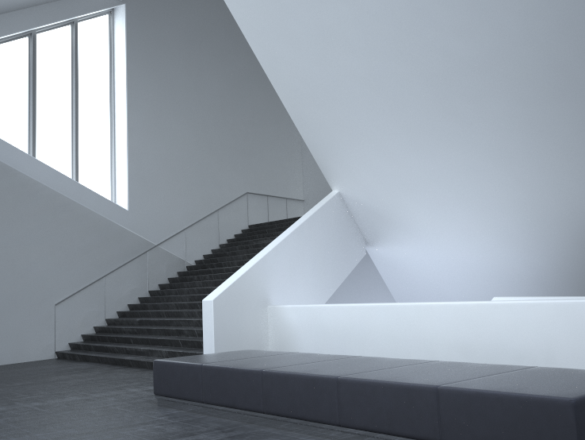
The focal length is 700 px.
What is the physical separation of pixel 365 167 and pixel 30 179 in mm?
7983

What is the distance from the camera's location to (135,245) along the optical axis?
1939 centimetres

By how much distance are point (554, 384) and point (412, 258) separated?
12.4m

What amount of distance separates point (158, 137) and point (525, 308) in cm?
1377

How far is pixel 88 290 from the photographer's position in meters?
18.0

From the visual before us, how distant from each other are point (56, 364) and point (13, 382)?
3.14 meters

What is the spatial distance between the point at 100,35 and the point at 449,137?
11630 mm

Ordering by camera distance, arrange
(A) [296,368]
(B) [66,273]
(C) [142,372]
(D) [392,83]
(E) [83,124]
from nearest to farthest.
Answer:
(A) [296,368]
(D) [392,83]
(C) [142,372]
(B) [66,273]
(E) [83,124]

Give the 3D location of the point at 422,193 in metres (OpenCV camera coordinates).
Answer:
(2.73, -0.56, 14.64)

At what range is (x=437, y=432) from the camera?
5475 millimetres

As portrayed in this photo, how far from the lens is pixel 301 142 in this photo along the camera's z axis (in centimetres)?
2659

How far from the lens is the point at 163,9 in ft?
69.2

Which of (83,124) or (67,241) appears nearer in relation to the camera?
(67,241)

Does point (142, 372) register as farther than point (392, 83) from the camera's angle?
Yes

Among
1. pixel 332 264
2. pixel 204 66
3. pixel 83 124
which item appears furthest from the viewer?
pixel 204 66

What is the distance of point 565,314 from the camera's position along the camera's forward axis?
28.5 ft

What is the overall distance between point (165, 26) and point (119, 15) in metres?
1.56

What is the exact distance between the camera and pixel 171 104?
21.0 m

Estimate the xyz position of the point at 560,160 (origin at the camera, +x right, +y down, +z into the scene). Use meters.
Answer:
(4.26, -0.95, 11.01)

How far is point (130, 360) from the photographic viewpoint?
1397cm

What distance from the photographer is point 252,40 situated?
1393 cm

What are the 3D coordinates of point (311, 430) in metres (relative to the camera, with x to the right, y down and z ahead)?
(0.19, 1.97, 6.67)

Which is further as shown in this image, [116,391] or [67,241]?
[67,241]
